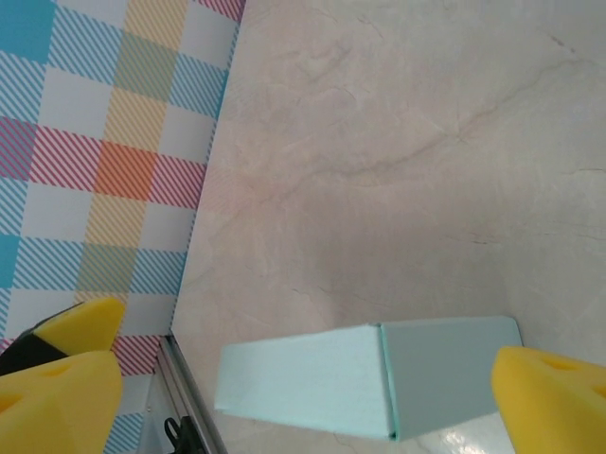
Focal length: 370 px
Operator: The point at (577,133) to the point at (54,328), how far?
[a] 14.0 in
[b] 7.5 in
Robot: a
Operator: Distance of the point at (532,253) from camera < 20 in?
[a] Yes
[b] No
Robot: a
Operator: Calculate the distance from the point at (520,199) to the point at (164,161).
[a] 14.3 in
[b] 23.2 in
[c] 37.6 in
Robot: b
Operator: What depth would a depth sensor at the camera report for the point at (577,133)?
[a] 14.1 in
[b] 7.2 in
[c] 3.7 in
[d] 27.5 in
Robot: b
